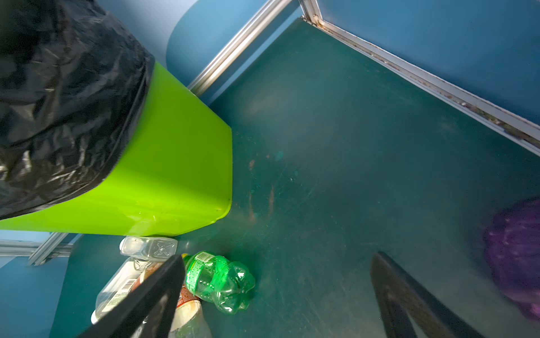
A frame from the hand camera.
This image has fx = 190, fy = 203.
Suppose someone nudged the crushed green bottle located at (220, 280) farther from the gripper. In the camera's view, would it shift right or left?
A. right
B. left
B
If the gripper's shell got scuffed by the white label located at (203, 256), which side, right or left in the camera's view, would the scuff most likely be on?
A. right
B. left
B
